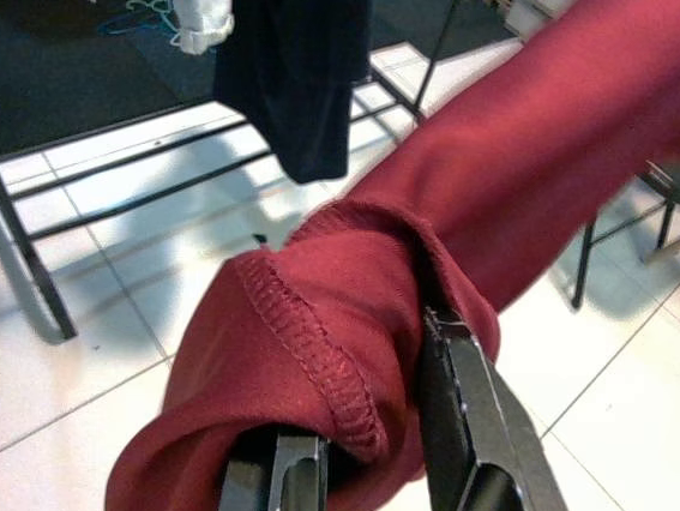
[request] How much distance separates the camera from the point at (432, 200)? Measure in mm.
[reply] About 114 millimeters
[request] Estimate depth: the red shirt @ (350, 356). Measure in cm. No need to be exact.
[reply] About 7 centimeters
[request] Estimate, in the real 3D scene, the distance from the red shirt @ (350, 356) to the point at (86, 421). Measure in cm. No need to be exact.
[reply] About 91 centimeters
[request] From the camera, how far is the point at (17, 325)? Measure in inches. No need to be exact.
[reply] About 35 inches
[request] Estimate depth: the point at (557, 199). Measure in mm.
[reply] About 135 millimeters
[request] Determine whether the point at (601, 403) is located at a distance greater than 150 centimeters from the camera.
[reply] No
